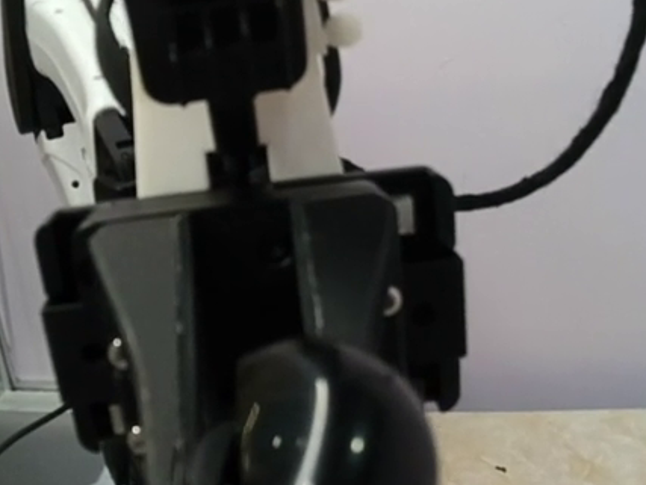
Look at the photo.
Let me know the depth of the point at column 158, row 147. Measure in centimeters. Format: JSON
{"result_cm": 18.3}
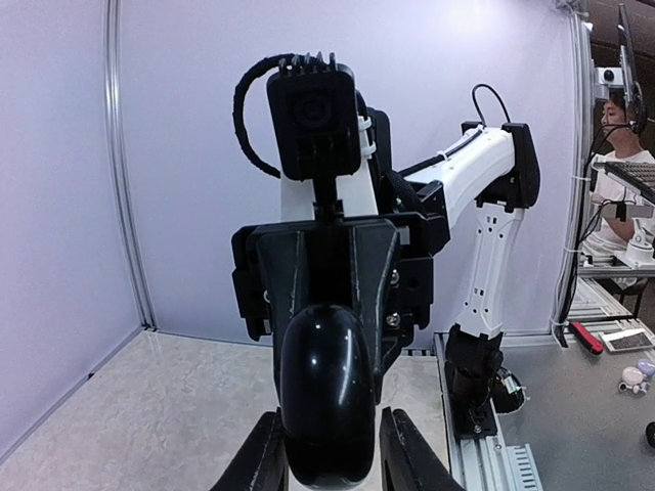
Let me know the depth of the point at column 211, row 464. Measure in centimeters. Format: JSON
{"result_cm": 44.9}
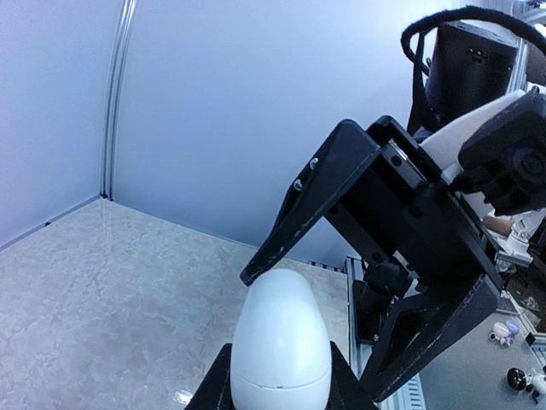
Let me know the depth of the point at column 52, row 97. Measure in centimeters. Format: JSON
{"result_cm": 53.0}
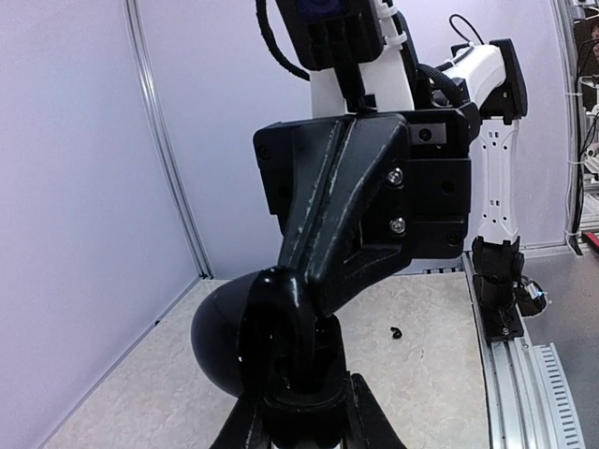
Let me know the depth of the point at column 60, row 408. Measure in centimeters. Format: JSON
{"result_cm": 47.6}
